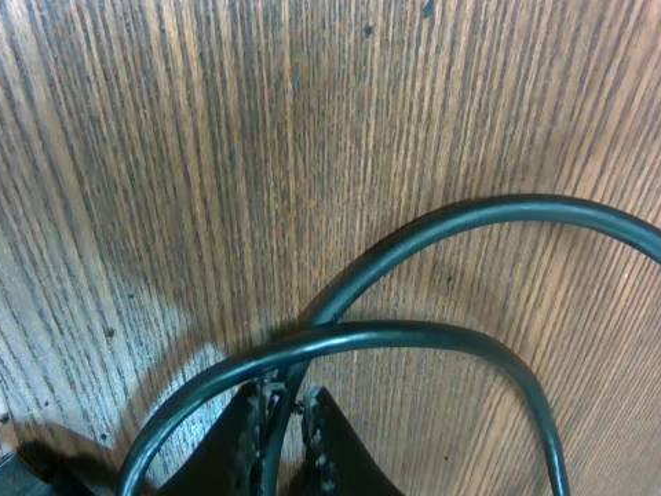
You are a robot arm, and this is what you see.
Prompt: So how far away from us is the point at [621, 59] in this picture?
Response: 0.094 meters

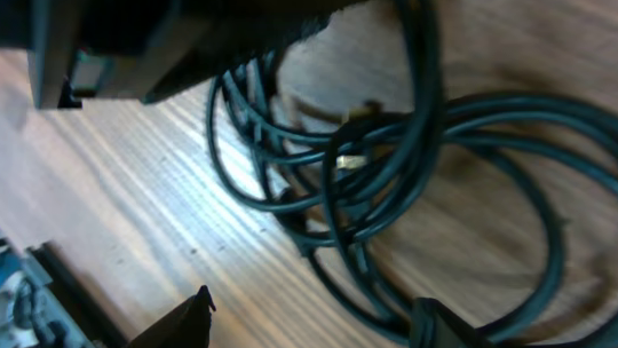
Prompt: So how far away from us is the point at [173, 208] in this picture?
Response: 0.261 meters

